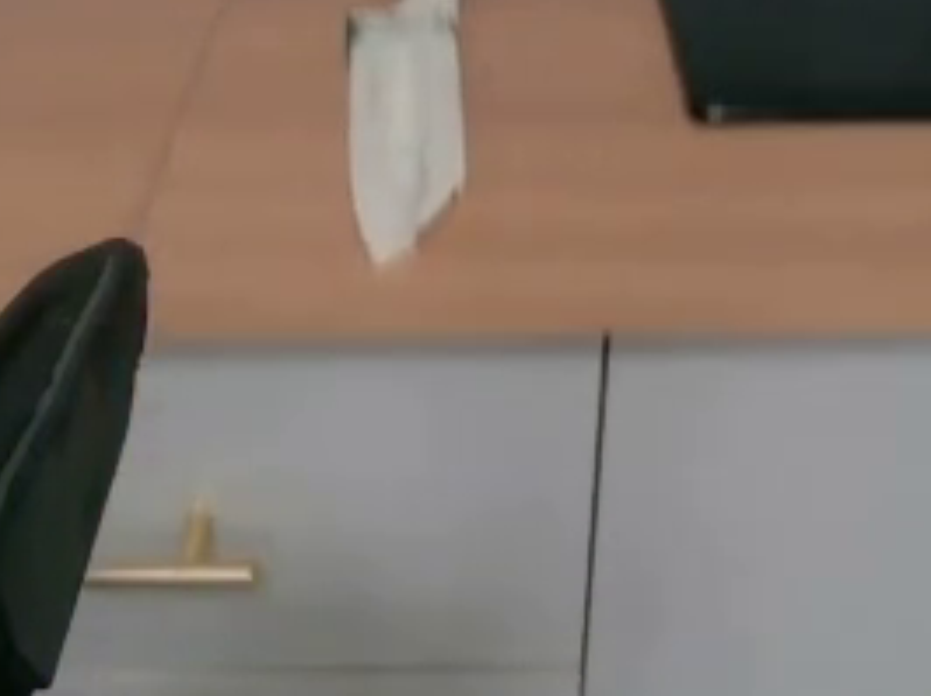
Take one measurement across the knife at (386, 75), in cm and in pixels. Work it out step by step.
True span ≈ 4.1 cm
Endpoints: (347, 75), (459, 77)
Span in the image = √((459 − 347)² + (77 − 75)²) = 112 px
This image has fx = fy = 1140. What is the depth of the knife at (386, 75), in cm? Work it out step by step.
Distance from the camera = focal length × true span ÷ span in the image = 1140 × 4.1 ÷ 112 = 41.7 cm
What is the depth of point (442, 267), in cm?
34.8
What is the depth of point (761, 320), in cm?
33.8
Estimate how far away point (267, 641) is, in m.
0.492
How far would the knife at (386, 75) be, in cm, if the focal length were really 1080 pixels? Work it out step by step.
Distance from the camera = focal length × true span ÷ span in the image = 1080 × 4.1 ÷ 112 = 39.5 cm
